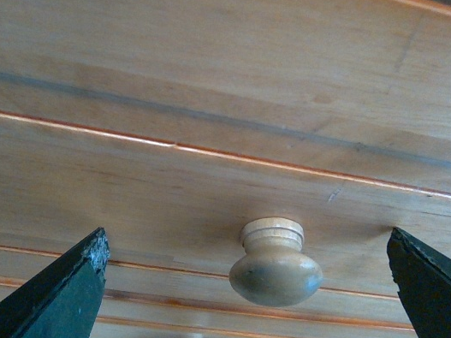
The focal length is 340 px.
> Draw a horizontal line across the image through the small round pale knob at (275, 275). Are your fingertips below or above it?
above
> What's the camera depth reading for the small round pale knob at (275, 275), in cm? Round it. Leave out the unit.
9
